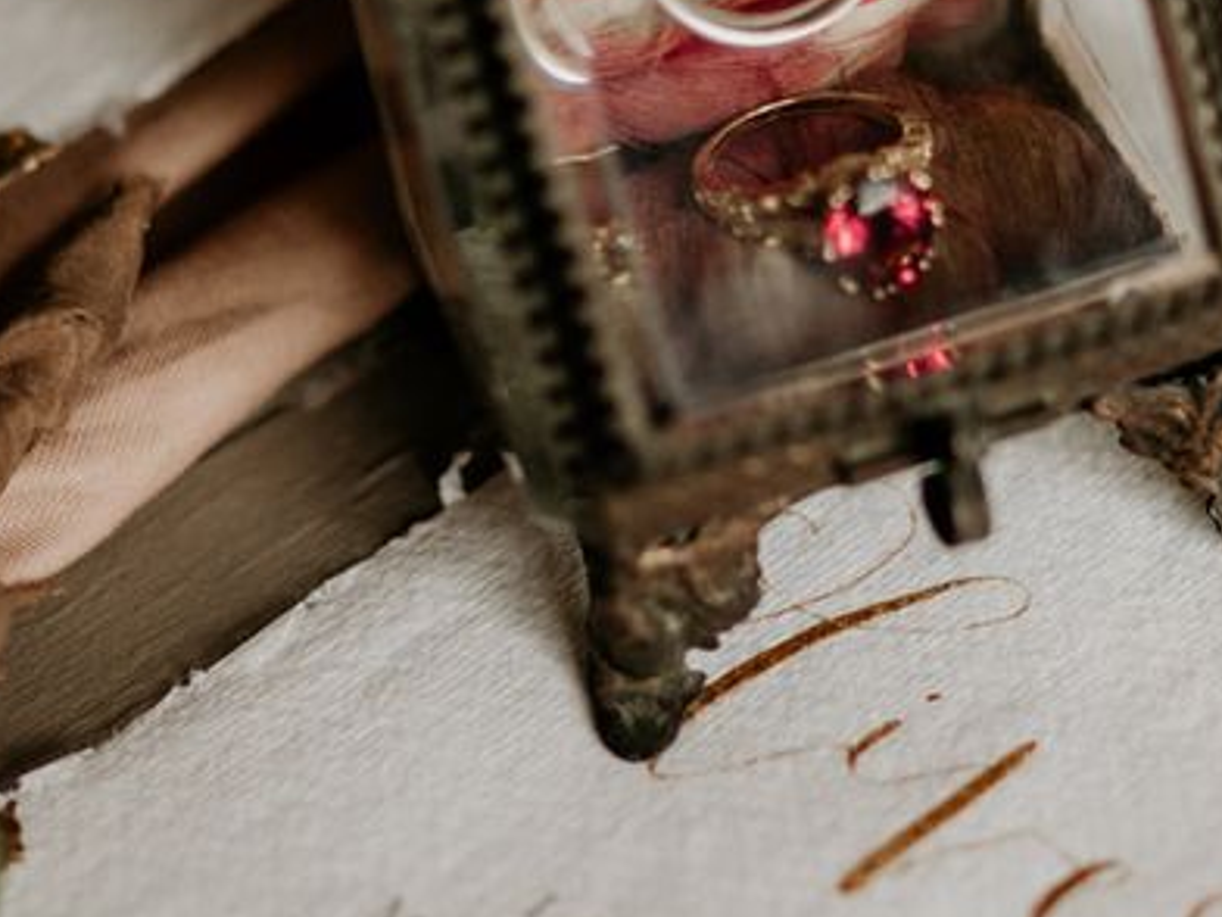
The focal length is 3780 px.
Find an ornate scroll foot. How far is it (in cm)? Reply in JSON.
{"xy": [665, 628], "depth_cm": 30.0}
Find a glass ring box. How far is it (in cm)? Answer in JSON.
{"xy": [784, 4], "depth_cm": 31.4}
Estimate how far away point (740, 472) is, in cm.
28.8
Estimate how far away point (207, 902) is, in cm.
30.0
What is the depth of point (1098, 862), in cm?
30.1
